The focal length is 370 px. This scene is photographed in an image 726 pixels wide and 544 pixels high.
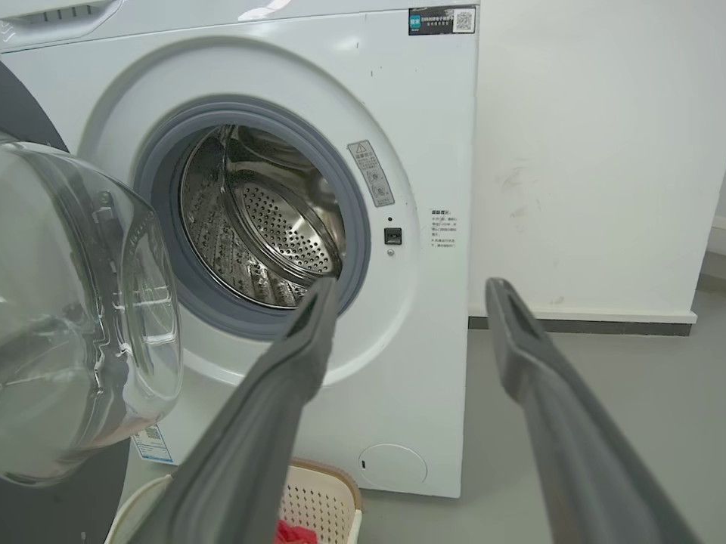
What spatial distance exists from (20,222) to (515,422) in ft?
2.800

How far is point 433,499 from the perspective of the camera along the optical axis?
66.0 centimetres

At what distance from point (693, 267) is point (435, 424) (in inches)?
35.59

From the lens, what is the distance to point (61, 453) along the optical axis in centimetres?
31.7

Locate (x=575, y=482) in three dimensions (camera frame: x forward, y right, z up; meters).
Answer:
(0.061, 0.036, -0.036)

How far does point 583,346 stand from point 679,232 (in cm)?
40.0

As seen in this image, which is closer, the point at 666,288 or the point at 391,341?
the point at 391,341

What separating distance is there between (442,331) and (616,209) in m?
0.741

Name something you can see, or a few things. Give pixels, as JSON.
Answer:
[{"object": "door", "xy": [36, 302]}]

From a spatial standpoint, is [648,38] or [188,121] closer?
[188,121]

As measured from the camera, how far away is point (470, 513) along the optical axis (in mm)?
628

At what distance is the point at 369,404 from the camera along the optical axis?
1.912ft

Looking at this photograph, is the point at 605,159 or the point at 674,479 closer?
the point at 674,479

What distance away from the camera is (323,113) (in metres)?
0.450

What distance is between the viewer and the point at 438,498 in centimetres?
66.3

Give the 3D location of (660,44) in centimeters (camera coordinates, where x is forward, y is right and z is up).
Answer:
(76.2, 67.0, 51.9)

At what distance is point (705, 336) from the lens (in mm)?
994

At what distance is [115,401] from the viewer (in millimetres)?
334
